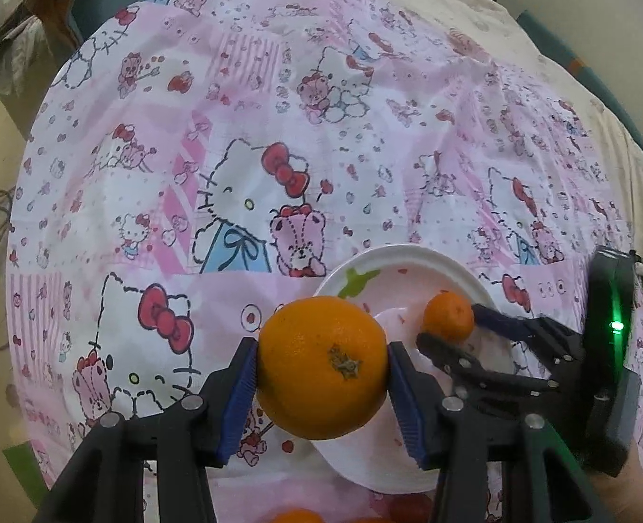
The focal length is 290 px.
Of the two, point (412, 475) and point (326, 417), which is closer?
point (326, 417)

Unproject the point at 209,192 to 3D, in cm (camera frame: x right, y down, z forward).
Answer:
(-9.0, -5.6, 21.9)

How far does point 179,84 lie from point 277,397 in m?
0.301

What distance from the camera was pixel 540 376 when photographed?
0.798 ft

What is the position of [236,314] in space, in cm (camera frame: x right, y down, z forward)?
(-5.7, 3.5, 18.8)

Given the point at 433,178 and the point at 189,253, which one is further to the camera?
the point at 433,178

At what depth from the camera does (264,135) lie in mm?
257

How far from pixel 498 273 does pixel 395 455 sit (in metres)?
0.204

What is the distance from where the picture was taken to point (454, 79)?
0.355 metres

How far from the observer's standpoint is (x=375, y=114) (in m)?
0.296

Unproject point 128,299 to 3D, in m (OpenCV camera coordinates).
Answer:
(-0.125, 0.023, 0.158)

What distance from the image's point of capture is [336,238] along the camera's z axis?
0.235 meters

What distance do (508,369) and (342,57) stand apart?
1.311 ft

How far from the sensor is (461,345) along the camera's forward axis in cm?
23.7

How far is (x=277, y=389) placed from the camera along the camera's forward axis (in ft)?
0.326

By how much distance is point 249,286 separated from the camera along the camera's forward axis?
0.197 meters

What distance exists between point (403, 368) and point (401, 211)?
18.6 cm

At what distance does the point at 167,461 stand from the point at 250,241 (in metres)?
0.173

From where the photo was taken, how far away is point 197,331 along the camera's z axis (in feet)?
0.576

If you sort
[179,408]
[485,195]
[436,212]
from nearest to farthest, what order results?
[179,408]
[436,212]
[485,195]

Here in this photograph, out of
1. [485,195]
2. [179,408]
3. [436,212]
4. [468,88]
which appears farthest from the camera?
[468,88]

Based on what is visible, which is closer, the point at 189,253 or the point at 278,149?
the point at 189,253

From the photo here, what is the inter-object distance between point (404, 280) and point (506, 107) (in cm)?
35.9
